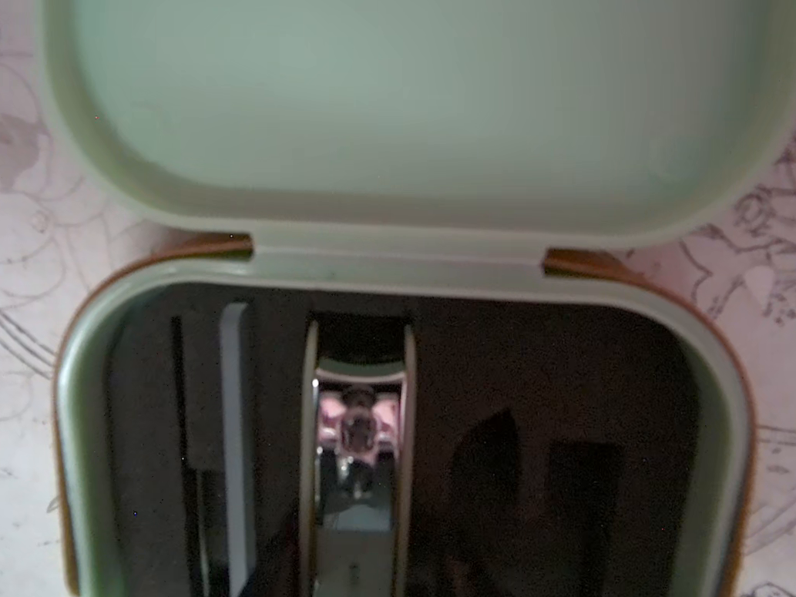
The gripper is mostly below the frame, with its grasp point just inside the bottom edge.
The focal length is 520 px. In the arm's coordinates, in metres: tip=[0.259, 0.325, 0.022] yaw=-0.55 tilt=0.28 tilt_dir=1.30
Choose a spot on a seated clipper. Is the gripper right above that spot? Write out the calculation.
Seated clipper: pixel (361, 456)
Where the gripper would land: (370, 562)
Offset right in the image ≈ -0.001 m
Offset up in the image ≈ 0.024 m
Image right, in the arm's axes = (cos(yaw), sin(yaw)) = (cos(-0.55), sin(-0.55)) = (0.853, -0.523)
Image up, in the arm's axes = (-sin(yaw), cos(yaw)) = (0.523, 0.853)
Move = offset right × image right + offset up × image up = -0.001 × (0.853, -0.523) + 0.024 × (0.523, 0.853) = (0.012, 0.021) m
New position = tip + move = (0.259, 0.325) + (0.012, 0.021) = (0.271, 0.346) m
Distance to move = √(0.012² + 0.021²) = 0.024 m
Lined up (within 0.02 m)? 0.024 ≥ 0.02, so no
